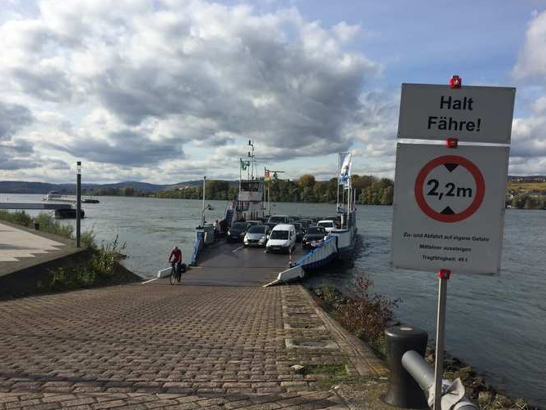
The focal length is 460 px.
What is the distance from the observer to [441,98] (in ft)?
11.9

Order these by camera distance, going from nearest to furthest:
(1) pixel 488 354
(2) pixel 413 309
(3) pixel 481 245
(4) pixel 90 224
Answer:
(3) pixel 481 245, (1) pixel 488 354, (2) pixel 413 309, (4) pixel 90 224

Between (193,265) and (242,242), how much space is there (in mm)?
9257

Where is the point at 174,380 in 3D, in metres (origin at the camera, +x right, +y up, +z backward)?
(-1.15, -2.04, -5.35)

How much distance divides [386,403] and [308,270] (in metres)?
19.8

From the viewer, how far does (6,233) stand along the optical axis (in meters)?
25.8

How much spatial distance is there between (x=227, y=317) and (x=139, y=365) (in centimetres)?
409

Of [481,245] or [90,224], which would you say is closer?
[481,245]

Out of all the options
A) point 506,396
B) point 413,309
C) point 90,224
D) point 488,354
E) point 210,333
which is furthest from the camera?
point 90,224

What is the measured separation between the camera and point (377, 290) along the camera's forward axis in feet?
77.5

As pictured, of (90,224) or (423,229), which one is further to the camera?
(90,224)

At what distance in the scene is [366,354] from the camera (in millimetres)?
6527

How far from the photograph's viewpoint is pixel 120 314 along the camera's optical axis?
9881 millimetres

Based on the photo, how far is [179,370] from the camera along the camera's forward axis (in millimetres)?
5775

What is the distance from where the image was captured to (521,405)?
795 cm

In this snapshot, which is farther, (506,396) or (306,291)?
(306,291)

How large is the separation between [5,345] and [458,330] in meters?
14.2

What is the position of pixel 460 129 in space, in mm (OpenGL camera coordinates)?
(1469, 589, -3624)

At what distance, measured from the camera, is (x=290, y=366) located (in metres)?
6.00

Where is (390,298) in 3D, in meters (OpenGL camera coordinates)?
(5.49, -4.37, -21.50)

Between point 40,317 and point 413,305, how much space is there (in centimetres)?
1504

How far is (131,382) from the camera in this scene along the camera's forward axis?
5232 mm

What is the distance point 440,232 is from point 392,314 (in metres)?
12.9
